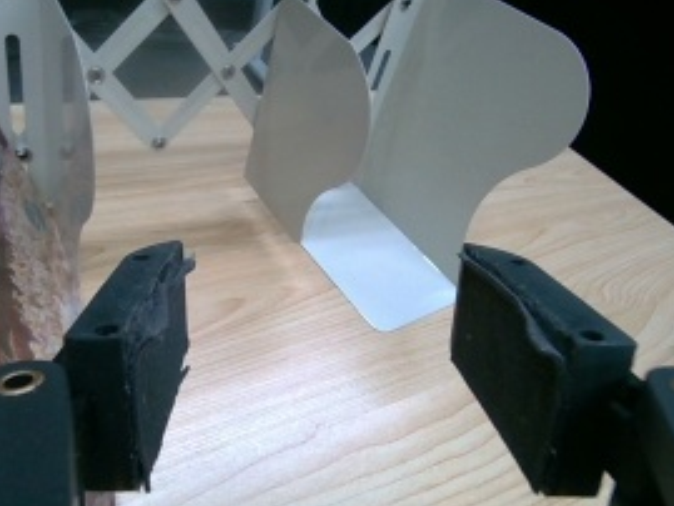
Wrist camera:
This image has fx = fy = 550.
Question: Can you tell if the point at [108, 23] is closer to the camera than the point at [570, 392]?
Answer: no

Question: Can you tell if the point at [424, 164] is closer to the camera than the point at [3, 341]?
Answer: no

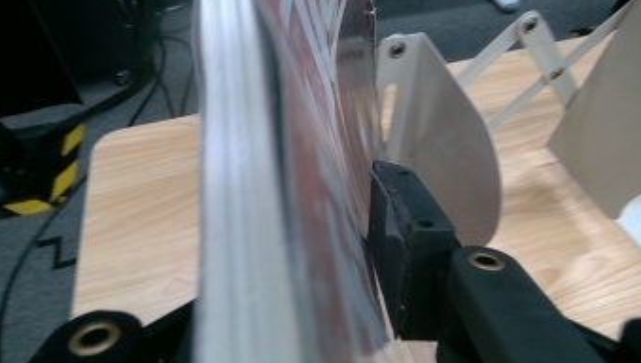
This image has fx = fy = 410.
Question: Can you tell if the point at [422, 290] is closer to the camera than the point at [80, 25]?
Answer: yes

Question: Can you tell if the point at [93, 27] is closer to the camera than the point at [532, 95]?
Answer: no

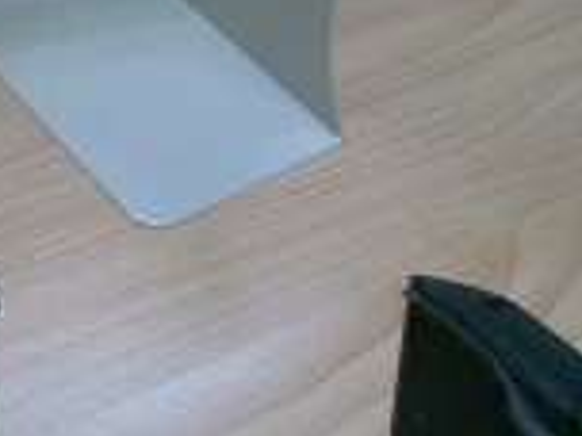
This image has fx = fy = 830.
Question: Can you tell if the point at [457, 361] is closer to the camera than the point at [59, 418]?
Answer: yes

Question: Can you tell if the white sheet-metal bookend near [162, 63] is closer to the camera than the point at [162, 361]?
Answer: no

